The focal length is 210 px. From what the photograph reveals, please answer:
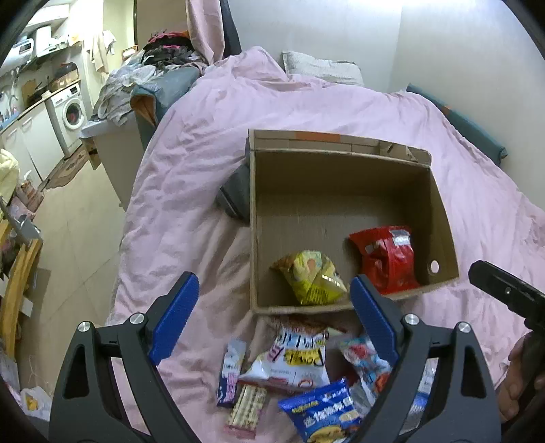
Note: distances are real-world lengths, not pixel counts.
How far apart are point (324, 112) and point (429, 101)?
0.78 meters

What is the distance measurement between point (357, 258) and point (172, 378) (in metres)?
0.30

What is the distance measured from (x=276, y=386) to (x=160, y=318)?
0.568ft

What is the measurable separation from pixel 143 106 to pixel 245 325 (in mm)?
460

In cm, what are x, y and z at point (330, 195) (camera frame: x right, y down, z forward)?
(9.5, -4.0, 34.0)

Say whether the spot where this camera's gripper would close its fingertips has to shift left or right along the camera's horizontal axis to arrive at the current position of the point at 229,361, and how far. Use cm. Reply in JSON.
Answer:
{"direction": "left", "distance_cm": 4.9}

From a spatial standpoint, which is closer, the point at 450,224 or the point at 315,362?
the point at 315,362

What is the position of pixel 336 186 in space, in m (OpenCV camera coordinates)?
(0.099, -0.051, 0.319)

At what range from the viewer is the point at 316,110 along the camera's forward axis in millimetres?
735

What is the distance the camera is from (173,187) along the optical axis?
36.5cm

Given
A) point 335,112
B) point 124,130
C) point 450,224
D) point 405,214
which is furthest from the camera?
point 335,112

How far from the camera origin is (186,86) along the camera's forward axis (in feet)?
1.60

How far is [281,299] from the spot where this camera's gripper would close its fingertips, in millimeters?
146

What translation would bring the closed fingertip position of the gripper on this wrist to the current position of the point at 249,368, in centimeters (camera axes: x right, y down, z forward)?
(-2.4, 12.0, 4.6)

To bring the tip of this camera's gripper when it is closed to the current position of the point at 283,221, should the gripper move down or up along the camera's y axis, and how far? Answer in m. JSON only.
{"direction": "up", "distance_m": 0.031}

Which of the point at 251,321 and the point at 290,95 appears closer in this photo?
the point at 251,321

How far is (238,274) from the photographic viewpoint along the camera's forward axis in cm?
28.2

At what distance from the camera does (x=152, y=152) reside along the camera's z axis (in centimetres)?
34.4

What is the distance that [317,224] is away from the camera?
1.045ft

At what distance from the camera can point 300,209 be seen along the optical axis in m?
0.33

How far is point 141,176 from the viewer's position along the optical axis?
32.8cm

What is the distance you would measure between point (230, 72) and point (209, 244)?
0.64 metres

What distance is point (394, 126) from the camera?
69.9cm

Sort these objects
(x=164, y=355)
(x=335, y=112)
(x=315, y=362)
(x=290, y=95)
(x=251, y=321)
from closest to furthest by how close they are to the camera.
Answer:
(x=164, y=355) < (x=315, y=362) < (x=251, y=321) < (x=335, y=112) < (x=290, y=95)

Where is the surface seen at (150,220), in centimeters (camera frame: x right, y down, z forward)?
(-21.1, 0.2, 31.5)

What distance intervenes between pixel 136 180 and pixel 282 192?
10.67 inches

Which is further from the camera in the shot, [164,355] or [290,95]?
[290,95]
